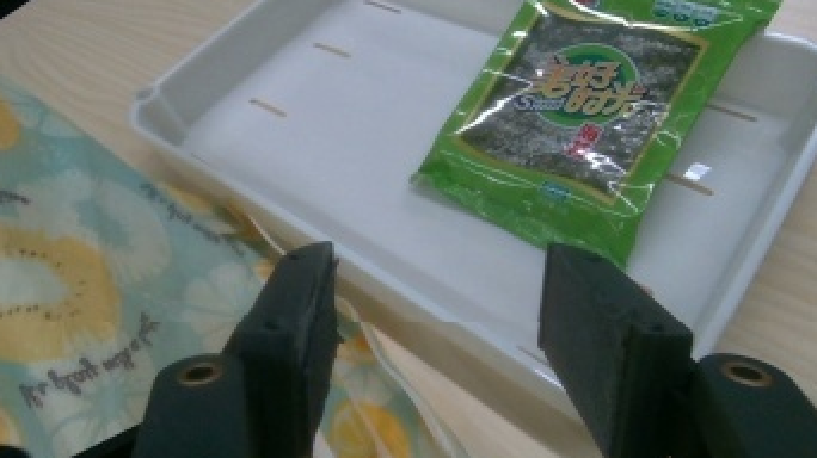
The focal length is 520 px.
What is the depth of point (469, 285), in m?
0.242
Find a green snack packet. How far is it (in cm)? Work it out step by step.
Position in the image: (564, 130)
Edges: (505, 35), (682, 140)
Span in pixels = √((682 - 505)² + (140 - 35)²) = 206 px
Real span ≈ 10.5 cm
Depth = focal length · real span / span in pixels = 520 · 10.5 / 206 = 26.5 cm
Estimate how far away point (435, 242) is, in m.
0.257
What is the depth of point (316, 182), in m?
0.293
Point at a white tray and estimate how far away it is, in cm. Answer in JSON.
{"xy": [295, 115], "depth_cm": 32.6}
